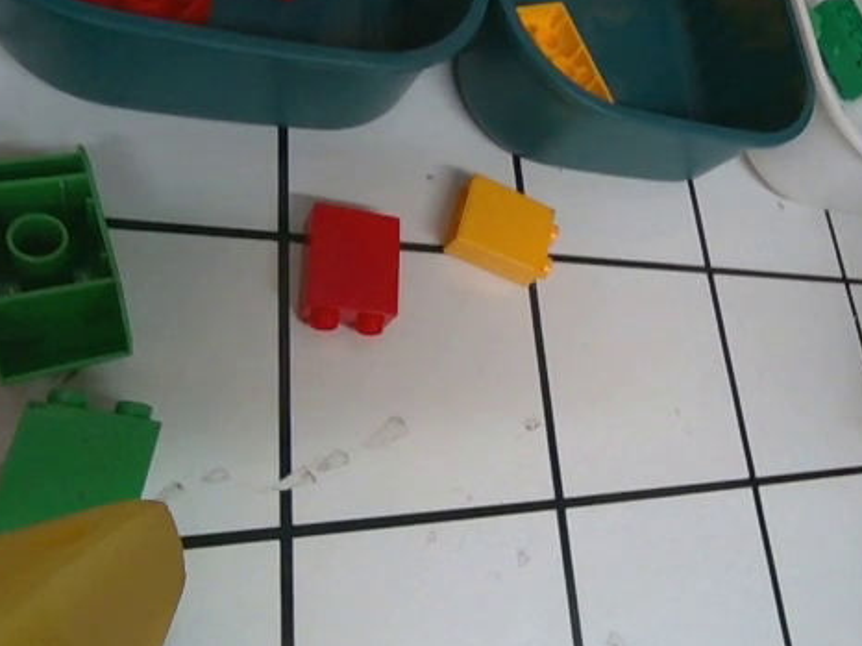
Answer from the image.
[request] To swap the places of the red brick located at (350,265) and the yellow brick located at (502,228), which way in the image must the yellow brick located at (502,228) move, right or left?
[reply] left
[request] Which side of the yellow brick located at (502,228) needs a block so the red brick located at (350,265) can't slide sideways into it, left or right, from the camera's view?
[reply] left
